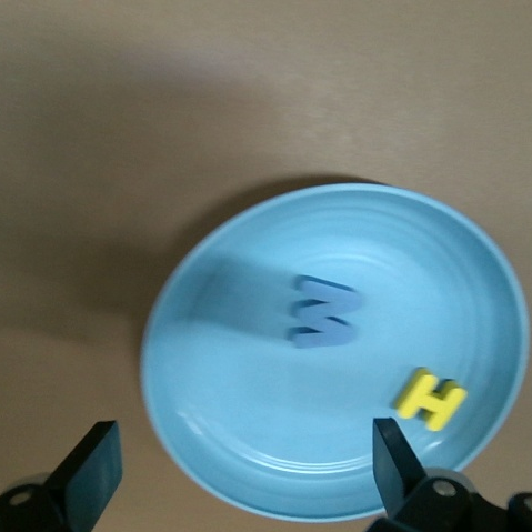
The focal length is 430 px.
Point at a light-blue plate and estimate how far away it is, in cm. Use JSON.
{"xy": [228, 422], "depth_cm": 24.1}
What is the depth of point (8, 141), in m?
0.192
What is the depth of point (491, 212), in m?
0.225
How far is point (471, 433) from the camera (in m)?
0.244
